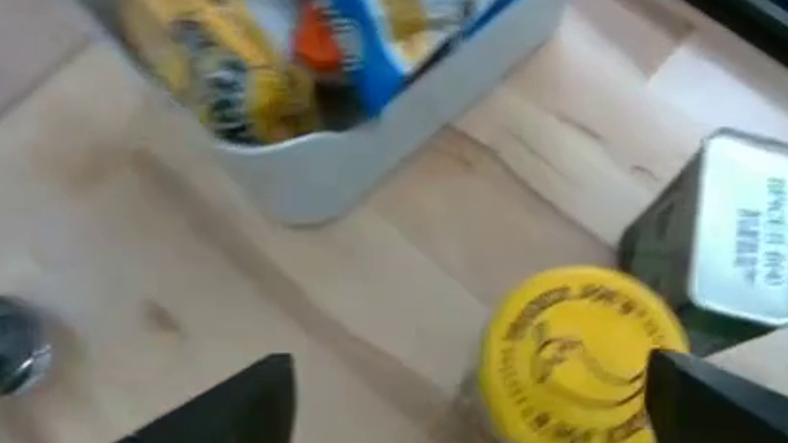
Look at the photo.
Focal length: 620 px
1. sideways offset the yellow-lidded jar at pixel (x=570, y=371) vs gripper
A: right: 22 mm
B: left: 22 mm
A
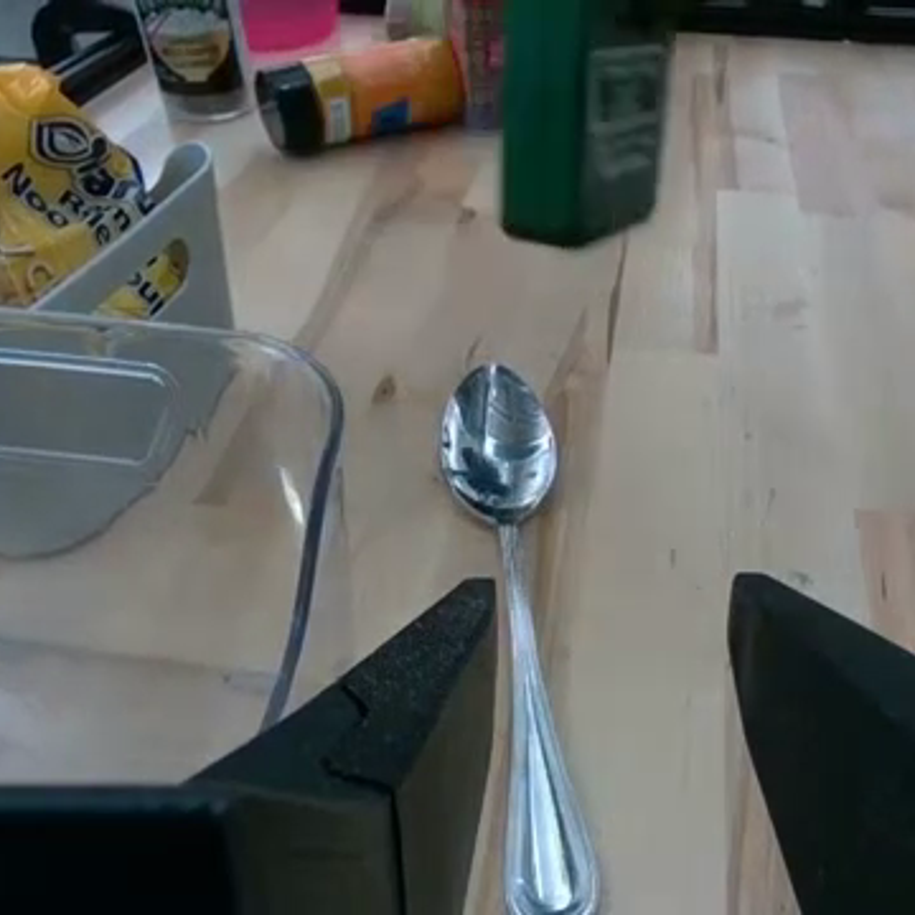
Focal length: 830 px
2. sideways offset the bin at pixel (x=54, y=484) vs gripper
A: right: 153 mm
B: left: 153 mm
B
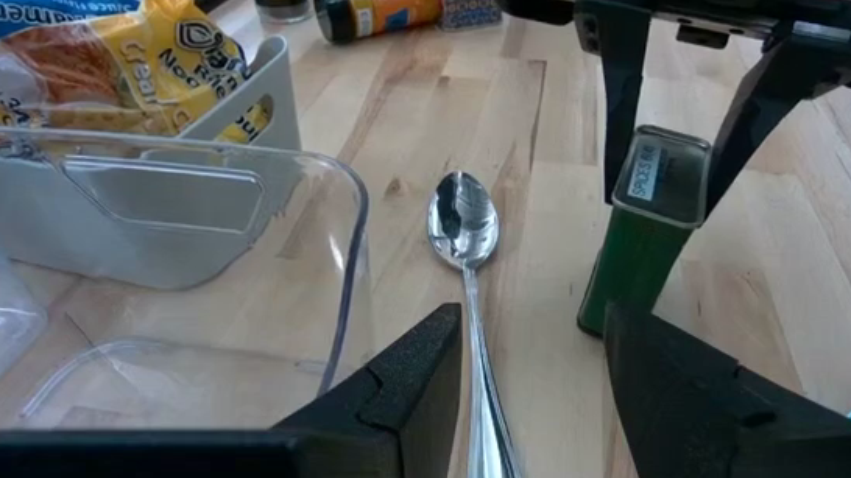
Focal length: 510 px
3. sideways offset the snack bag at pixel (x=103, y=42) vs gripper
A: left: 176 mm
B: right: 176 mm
A
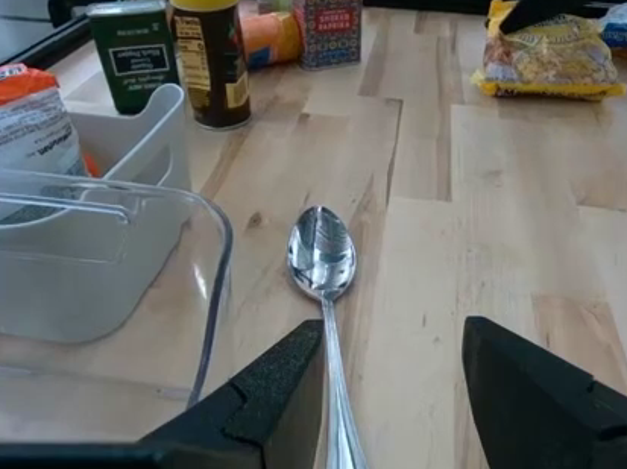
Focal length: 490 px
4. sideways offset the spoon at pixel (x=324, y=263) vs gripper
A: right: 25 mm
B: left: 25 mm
B
